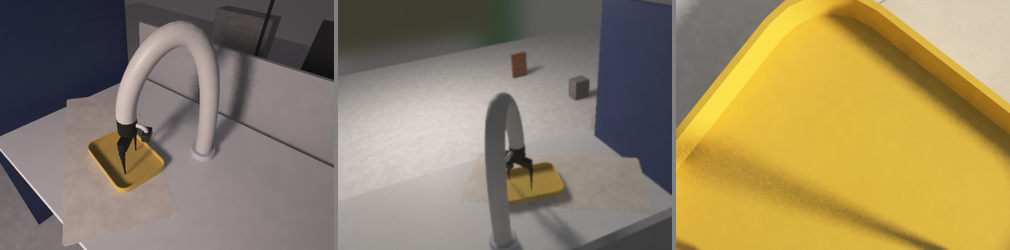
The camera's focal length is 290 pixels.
pixel [796, 28] camera range: 0.133 meters
depth to pixel [970, 134]: 0.130 meters
pixel [831, 195] distance from lens: 0.131 meters
pixel [799, 85] distance from viewpoint: 0.132 meters
depth at pixel [963, 137]: 0.130 meters
camera-to-pixel [790, 129] distance: 0.132 meters
pixel [865, 174] depth: 0.130 meters
